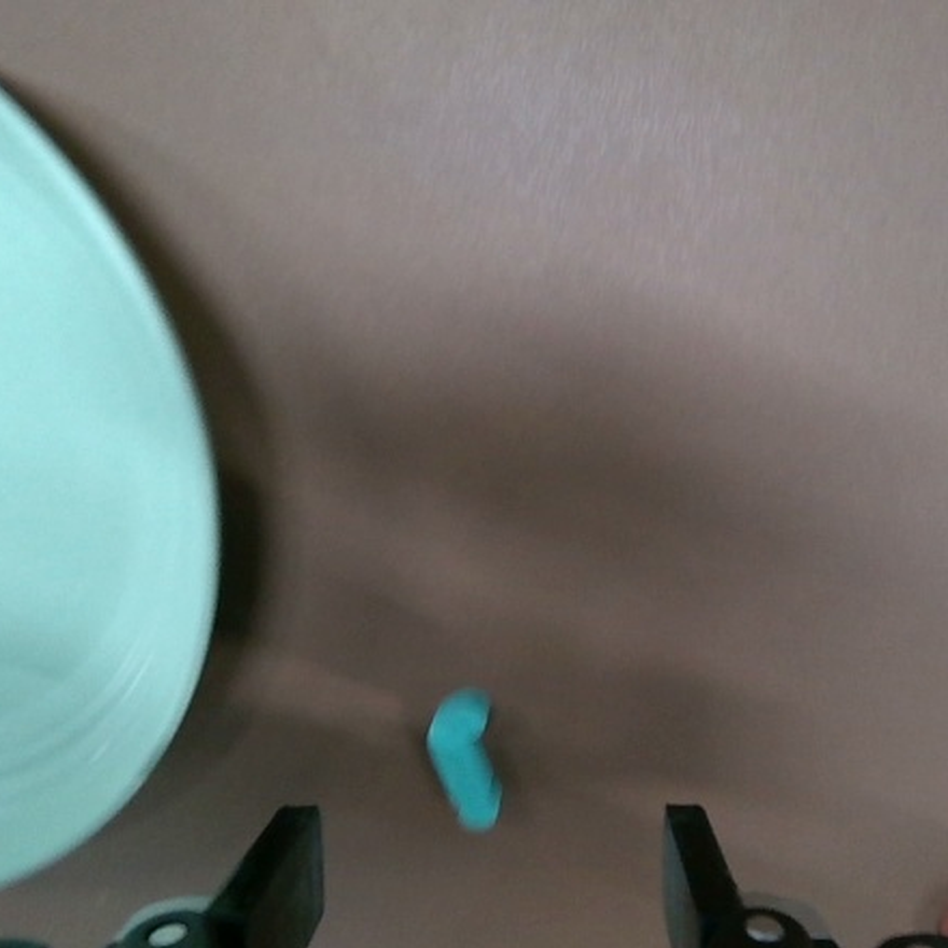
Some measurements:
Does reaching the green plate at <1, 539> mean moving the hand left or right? Should be left.
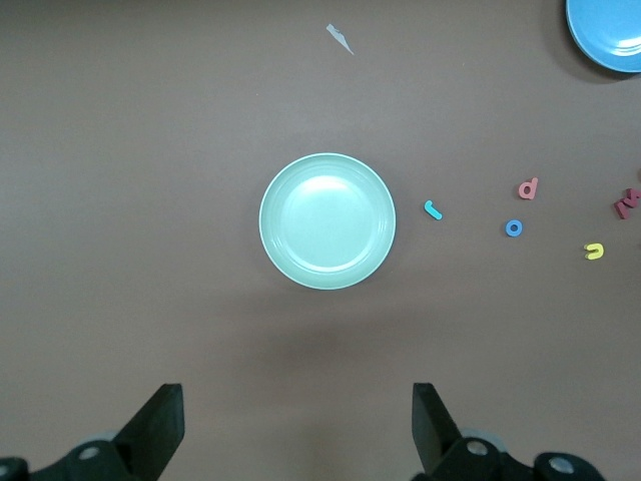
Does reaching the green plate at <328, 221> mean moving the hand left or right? Should be right.
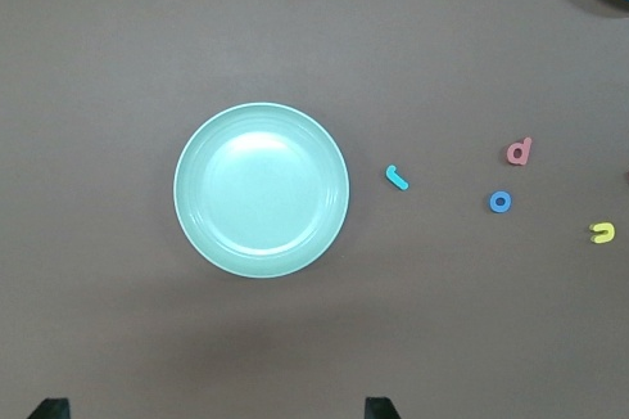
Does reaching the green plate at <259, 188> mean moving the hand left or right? Should be right.
